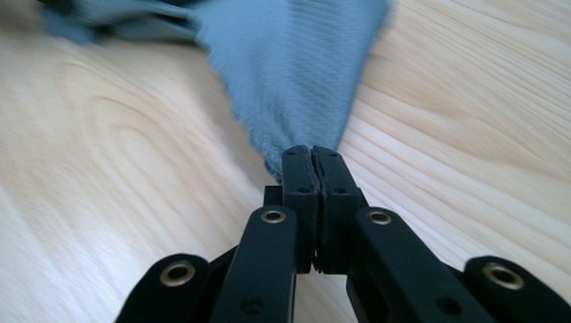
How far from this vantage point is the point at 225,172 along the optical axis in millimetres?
123

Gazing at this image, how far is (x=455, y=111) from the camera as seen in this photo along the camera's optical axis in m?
0.148

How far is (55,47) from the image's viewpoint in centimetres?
15.0

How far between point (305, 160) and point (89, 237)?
84 mm

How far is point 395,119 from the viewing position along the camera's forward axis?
143 millimetres

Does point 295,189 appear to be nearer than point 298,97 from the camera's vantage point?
Yes

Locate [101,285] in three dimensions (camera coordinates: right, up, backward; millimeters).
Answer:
(-63, -43, -100)

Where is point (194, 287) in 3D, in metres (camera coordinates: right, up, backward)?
(-0.017, -0.024, -0.055)

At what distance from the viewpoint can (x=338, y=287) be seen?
10.4cm

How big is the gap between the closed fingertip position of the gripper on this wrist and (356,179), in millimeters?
25

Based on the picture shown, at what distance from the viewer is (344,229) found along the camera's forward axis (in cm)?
7.7

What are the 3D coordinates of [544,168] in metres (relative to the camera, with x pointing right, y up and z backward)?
(0.120, -0.004, -0.135)

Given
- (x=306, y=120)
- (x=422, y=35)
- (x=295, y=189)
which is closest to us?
(x=295, y=189)

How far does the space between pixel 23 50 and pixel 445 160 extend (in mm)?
214

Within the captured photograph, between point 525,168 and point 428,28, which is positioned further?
point 428,28

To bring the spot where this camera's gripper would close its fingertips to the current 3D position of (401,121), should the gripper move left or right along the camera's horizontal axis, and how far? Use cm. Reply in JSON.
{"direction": "right", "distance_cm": 4.8}

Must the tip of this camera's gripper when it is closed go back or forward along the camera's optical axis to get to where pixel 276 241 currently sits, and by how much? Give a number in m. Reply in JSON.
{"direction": "back", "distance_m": 0.050}

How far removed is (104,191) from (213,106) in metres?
0.058

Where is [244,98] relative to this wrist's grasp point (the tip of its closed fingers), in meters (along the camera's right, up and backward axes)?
(-0.025, 0.032, -0.005)

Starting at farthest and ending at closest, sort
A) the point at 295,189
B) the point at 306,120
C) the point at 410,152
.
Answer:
the point at 410,152 > the point at 306,120 > the point at 295,189

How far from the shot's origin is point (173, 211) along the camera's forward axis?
0.114 m

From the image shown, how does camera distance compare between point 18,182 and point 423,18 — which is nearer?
point 18,182

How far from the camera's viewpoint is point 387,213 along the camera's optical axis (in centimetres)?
7.3

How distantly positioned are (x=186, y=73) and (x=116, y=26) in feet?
0.155

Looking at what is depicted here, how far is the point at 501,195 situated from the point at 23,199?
19.5cm

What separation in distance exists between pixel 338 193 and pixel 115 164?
96 mm

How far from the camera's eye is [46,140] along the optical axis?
12.5 cm
